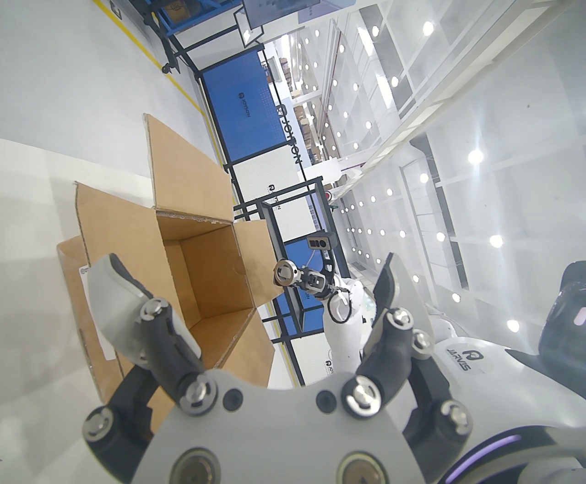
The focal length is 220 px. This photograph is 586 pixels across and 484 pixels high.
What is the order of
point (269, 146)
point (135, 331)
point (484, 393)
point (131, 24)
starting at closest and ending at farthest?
1. point (135, 331)
2. point (484, 393)
3. point (131, 24)
4. point (269, 146)

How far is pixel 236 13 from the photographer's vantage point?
2210 mm

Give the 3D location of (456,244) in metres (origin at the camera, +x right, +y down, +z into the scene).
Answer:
(3.837, -0.043, 4.612)

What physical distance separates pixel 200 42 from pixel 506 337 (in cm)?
704.8

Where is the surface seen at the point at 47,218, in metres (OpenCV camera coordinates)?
(-0.326, -0.039, 0.287)

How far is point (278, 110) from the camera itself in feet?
10.506

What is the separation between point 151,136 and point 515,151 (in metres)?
5.182

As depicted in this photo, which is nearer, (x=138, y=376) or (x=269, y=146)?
(x=138, y=376)

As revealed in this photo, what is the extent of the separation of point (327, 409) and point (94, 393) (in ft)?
1.230

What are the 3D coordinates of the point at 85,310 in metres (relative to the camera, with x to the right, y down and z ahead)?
(-0.262, 0.086, 0.282)

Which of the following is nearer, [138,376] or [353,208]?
[138,376]

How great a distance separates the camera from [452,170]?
422.0cm

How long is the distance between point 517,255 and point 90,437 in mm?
5471

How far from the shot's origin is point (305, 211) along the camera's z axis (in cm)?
329.8

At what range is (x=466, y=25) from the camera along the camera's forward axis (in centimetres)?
292.9

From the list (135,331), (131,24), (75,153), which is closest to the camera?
(135,331)

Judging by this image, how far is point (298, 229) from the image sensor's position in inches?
131.49

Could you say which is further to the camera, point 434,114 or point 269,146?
point 434,114

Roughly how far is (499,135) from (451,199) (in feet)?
4.426

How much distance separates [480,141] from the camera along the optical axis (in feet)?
12.056

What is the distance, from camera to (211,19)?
2.541m

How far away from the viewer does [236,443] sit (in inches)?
1.96

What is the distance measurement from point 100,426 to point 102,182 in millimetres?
472
